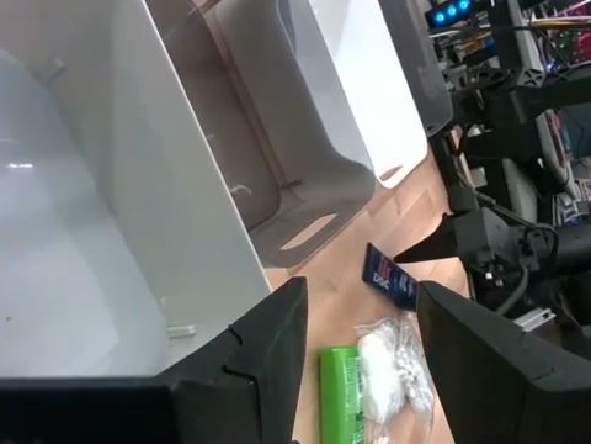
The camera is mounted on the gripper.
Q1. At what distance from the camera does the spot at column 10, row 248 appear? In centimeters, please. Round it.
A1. The camera is 18 centimeters from the spot at column 10, row 248.

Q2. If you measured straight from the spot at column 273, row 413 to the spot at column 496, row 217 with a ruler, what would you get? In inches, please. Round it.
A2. roughly 14 inches

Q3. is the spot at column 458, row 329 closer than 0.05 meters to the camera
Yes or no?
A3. No

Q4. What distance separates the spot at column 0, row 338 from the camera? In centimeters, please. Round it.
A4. Around 17 centimeters.

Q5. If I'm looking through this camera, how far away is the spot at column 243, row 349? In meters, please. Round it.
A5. Around 0.07 meters.

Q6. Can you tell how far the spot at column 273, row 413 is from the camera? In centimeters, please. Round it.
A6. Around 7 centimeters.

